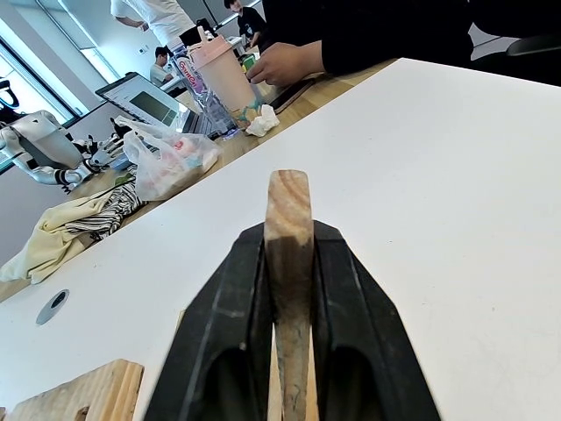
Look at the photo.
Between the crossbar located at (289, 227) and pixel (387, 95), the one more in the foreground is the crossbar located at (289, 227).
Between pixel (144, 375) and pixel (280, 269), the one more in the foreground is pixel (280, 269).
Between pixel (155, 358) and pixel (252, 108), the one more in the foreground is pixel (155, 358).
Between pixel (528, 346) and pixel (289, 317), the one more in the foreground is pixel (289, 317).
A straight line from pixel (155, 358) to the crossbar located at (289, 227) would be 25.0 cm long.
